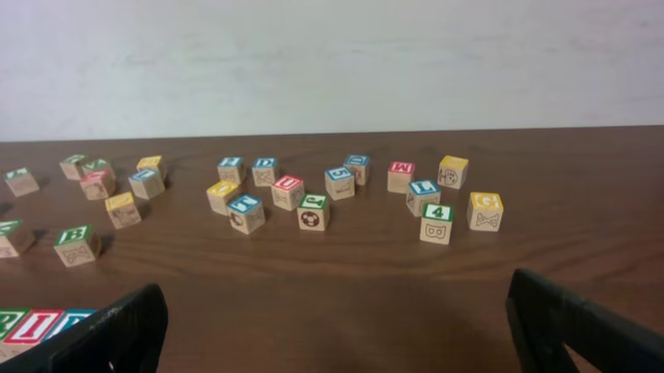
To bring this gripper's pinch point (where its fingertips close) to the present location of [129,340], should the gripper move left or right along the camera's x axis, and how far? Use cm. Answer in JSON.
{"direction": "left", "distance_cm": 4.6}

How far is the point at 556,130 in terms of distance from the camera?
573 millimetres

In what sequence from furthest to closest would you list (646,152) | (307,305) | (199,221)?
(646,152)
(199,221)
(307,305)

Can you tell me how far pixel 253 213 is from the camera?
1.246 ft

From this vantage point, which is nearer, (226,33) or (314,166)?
(314,166)

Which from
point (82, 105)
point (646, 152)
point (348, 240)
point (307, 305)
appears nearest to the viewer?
point (307, 305)

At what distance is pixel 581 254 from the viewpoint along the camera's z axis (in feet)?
1.061

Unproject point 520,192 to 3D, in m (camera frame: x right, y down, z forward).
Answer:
(0.240, 0.009, 0.420)

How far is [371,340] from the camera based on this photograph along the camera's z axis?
263 mm

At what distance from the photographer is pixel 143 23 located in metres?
0.553

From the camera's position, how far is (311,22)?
53.4 centimetres

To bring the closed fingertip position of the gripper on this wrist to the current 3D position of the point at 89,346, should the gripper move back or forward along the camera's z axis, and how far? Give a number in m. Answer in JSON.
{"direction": "back", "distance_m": 0.030}

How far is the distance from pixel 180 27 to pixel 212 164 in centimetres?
23.4

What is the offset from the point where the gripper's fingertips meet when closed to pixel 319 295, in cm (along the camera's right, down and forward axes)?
(-0.9, 6.5, 20.8)

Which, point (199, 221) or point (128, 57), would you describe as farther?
point (128, 57)

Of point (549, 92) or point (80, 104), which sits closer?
point (549, 92)

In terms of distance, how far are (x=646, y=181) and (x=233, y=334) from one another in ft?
1.697

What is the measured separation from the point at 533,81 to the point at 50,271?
717mm

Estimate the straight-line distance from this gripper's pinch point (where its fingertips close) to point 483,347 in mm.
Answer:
213

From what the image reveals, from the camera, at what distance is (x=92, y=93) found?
625 millimetres

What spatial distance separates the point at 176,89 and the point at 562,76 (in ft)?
2.172

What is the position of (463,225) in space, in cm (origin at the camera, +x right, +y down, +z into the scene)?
(14.9, 4.5, 37.3)

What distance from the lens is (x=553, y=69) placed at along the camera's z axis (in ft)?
1.781

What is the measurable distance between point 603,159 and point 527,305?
52.4cm

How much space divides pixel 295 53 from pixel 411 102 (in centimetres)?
21.5

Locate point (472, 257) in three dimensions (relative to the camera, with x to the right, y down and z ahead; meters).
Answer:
(0.142, 0.072, 0.331)

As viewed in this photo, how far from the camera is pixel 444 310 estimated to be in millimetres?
281
